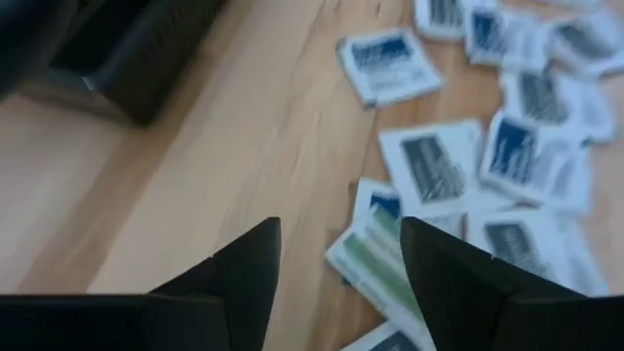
Q: how far is the green strip @ (397, 287) off the gripper centerline, left or right?
(a) right: 25 millimetres (b) left: 25 millimetres
A: (a)
Q: How should the TCP move vertically in its camera image, up or down, to point straight at the square white packet @ (508, 39)?
(a) up (b) down
A: (a)
Q: tcp to the green strip @ (397, 287) along the approach axis, how far
Give it in mm.
A: 12 millimetres
Q: What forward advance puts the fingertips level with the square white packet @ (508, 39)?
(a) 114 millimetres (b) 25 millimetres (c) 54 millimetres
A: (a)
